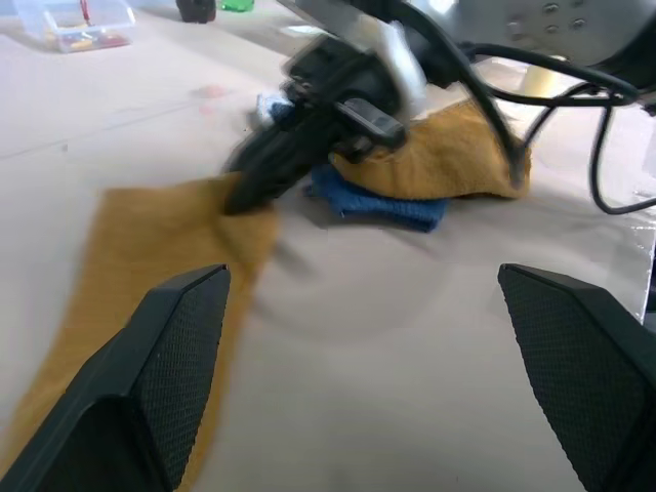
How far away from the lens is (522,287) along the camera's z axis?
0.094 m

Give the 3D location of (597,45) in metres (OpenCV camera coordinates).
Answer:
(0.137, -0.104, 0.205)

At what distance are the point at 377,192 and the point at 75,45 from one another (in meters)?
0.447

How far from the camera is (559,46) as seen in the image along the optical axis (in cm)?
21.0

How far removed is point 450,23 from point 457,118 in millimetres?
82

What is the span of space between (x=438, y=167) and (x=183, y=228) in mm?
163

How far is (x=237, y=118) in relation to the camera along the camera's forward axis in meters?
0.358

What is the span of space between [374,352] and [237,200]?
0.361ft

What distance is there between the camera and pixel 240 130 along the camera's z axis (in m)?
0.338

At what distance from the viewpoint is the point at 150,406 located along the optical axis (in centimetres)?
6.1

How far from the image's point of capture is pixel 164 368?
2.58 inches

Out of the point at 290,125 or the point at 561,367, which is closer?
the point at 561,367

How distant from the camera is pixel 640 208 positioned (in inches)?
12.01

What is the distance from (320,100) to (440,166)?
10.7 centimetres

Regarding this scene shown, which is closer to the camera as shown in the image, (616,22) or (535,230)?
(616,22)

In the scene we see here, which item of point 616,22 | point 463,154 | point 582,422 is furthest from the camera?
point 463,154

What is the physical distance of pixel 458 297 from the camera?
214 mm

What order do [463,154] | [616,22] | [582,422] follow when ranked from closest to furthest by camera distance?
[582,422], [616,22], [463,154]

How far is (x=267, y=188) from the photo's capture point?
22.0 centimetres

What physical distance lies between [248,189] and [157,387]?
6.55 inches

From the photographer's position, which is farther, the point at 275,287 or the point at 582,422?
the point at 275,287

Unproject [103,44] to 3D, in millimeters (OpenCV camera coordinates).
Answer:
(-285, -252, 493)

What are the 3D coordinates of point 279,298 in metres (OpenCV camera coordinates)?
(-0.026, 0.026, 0.199)
